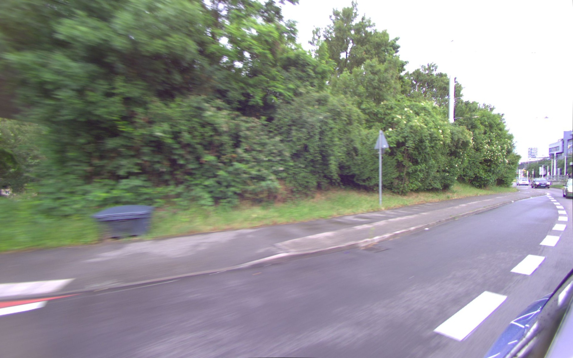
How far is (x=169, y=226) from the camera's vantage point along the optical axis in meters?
7.23

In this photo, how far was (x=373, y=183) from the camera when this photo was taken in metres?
14.4

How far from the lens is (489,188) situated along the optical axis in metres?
26.9

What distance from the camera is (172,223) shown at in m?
7.67

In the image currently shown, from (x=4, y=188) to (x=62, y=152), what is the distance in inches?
1915

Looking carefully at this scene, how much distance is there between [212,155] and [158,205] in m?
2.19

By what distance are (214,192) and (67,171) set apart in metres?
4.44

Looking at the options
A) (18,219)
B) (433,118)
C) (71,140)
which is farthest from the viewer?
(433,118)

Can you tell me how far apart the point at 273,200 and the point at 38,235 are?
6513mm

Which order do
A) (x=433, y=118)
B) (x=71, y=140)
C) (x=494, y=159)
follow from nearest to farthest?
(x=71, y=140)
(x=433, y=118)
(x=494, y=159)

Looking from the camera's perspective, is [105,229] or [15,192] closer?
[105,229]

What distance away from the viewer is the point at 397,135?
47.2ft

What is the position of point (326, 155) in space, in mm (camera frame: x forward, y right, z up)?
(11396, 1703, 752)

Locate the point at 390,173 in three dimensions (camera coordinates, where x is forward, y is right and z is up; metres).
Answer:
(14.66, 5.35, 0.12)

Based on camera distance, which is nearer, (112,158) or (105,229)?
(105,229)

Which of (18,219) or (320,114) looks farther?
(320,114)

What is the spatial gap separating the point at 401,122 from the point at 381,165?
7.88 ft

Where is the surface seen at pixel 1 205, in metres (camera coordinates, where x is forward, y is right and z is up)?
(7.74, -7.35, -0.74)

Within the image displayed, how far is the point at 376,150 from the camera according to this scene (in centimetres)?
1412

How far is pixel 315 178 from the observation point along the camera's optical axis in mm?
11637

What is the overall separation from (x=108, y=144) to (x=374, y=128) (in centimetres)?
1268

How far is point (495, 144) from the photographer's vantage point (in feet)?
83.0

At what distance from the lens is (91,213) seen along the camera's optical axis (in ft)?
23.6
